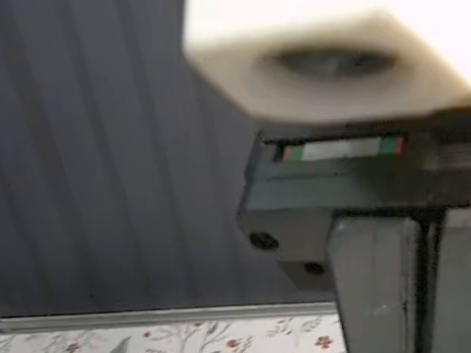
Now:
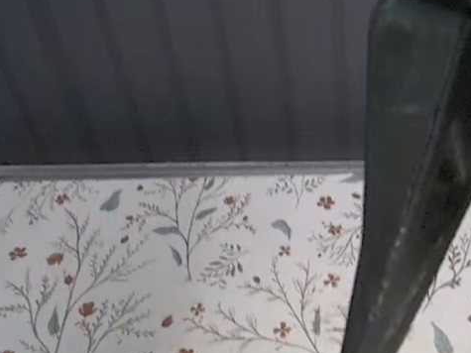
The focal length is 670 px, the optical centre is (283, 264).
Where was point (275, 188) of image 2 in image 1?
[275, 330]
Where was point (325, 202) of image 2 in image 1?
[323, 342]
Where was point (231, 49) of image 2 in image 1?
[231, 204]
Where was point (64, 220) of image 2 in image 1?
out of view
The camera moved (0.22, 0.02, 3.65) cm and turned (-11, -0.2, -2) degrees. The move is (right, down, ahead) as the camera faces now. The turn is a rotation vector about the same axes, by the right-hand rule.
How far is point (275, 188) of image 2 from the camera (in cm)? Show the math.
Same point in image 1: (275, 330)
Lens distortion: small, but non-square pixels can throw off triangulation
Depth by eye ~ 64.8 cm
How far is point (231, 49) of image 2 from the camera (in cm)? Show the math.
Same point in image 1: (231, 204)
Lens distortion: small, but non-square pixels can throw off triangulation
Depth by eye ~ 65.4 cm
